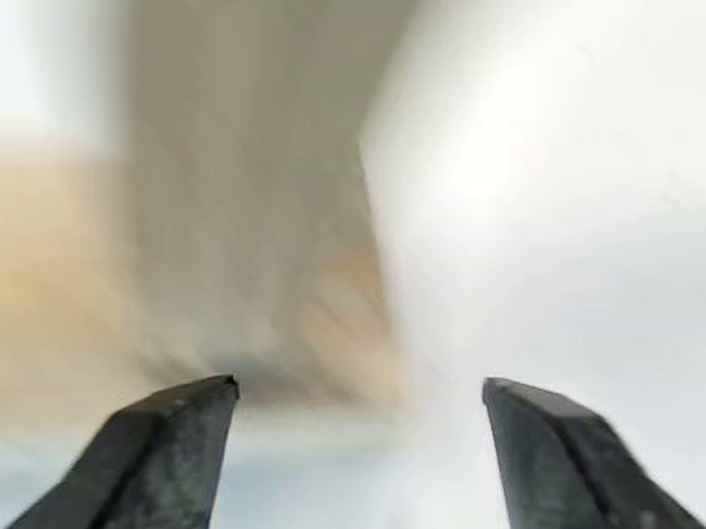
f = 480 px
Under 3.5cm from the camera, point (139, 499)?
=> No.
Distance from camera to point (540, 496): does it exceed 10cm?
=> No.
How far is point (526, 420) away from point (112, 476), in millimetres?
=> Roughly 62mm.
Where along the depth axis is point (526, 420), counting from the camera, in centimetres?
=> Roughly 8cm.
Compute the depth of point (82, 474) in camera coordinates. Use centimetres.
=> Roughly 6cm.
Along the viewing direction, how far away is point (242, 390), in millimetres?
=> Roughly 109mm.
